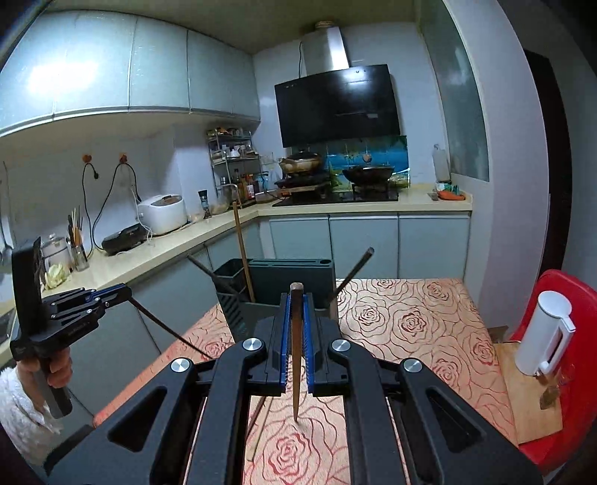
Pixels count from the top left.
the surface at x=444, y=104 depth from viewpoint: 104.5 centimeters
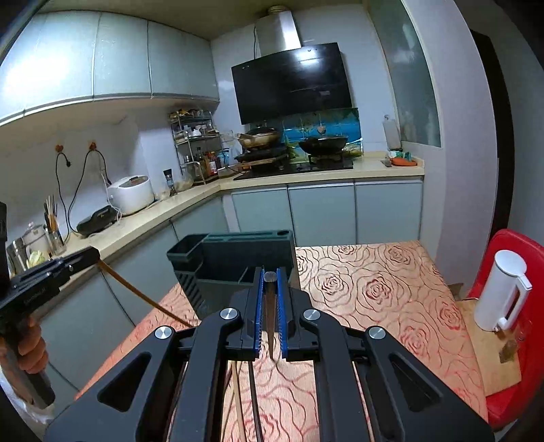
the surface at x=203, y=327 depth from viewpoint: 6.3 centimeters
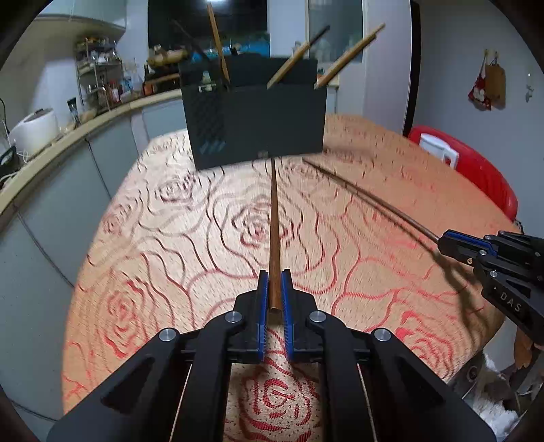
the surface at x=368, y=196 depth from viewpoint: 22.6 centimeters
